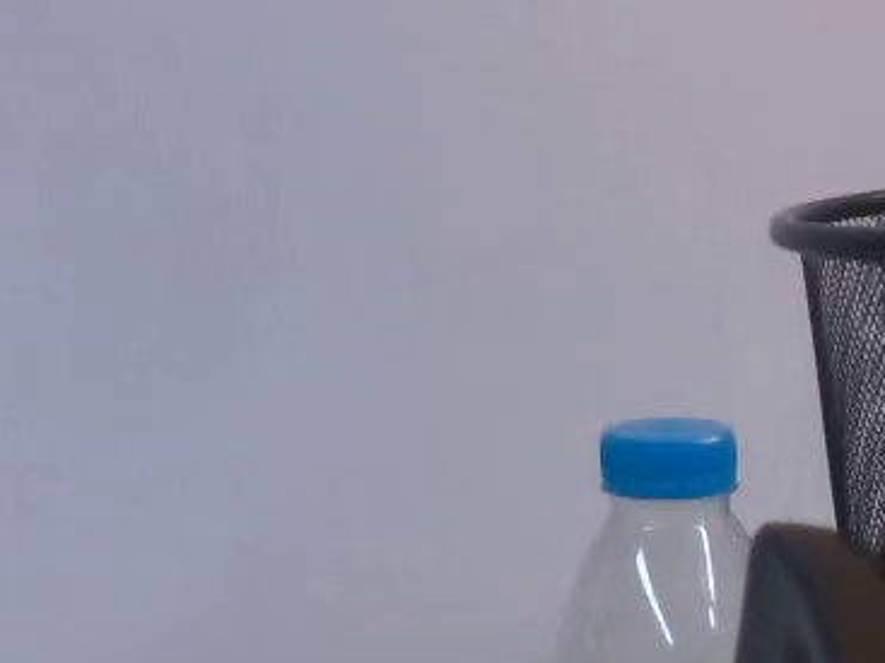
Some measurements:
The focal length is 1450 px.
Query: Checking: how far is the cap from my camera right now in cm?
Result: 34.2
Query: Actual length of the cap, please. Give it in cm.
Result: 3.1
